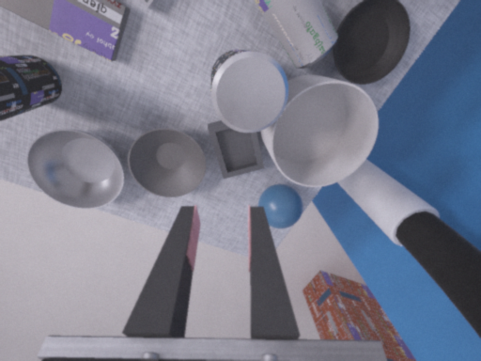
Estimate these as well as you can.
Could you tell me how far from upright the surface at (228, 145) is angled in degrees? 90
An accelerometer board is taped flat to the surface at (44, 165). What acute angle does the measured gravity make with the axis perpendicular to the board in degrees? 57
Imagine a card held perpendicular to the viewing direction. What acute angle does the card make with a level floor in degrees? 29
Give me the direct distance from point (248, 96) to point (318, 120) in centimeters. 17.6
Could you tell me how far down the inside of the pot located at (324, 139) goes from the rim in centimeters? 7.0
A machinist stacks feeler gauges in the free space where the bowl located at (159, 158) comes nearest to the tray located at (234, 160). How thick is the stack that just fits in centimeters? 1.8
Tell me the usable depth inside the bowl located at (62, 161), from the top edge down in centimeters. 3.4
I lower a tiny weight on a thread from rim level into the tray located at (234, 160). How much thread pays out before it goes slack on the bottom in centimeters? 1.1
